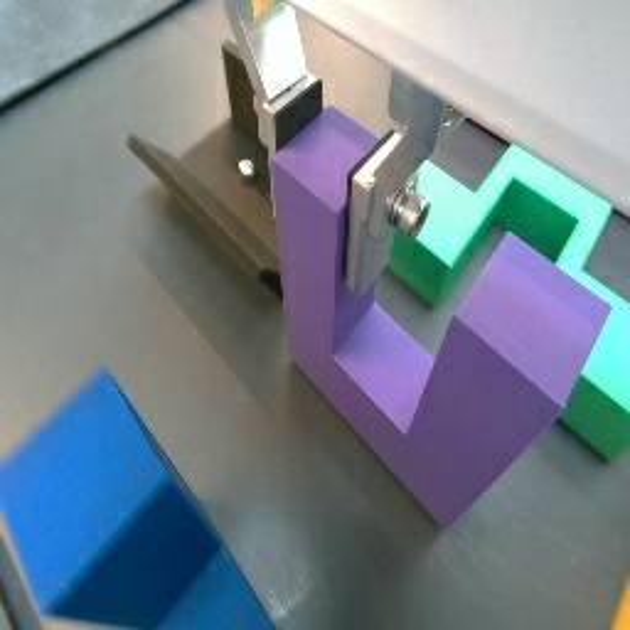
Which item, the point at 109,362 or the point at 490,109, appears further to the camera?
the point at 109,362

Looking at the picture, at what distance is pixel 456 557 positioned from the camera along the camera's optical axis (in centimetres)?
17.0

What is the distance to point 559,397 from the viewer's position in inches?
3.59

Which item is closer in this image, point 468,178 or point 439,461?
point 439,461

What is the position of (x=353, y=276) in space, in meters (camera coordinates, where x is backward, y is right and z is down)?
(-0.137, 0.016, -0.010)

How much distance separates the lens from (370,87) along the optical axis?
12.52 inches

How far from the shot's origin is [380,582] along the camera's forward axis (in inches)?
6.56

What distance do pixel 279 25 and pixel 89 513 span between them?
11.6cm

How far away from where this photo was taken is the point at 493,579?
16.6 centimetres

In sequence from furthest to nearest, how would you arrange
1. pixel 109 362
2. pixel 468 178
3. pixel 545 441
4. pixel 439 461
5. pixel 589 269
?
pixel 468 178 > pixel 589 269 > pixel 109 362 > pixel 545 441 > pixel 439 461

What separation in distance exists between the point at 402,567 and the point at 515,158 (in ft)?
0.62

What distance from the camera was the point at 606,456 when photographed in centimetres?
18.5

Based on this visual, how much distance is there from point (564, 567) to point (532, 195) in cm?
15.1

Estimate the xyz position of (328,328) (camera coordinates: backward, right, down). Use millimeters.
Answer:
(-162, 9, 4)

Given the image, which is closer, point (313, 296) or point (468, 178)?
point (313, 296)

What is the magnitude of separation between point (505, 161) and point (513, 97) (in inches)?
7.75

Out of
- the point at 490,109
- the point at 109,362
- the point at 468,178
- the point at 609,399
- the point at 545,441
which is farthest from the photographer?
the point at 468,178

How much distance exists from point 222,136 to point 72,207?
11.1 centimetres

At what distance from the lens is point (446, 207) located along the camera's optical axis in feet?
0.72

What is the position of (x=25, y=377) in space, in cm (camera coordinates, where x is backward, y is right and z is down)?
(-21.0, -15.6, 2.6)

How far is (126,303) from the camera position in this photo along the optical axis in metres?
0.23

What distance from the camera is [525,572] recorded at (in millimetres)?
167

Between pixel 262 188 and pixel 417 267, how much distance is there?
11.1cm
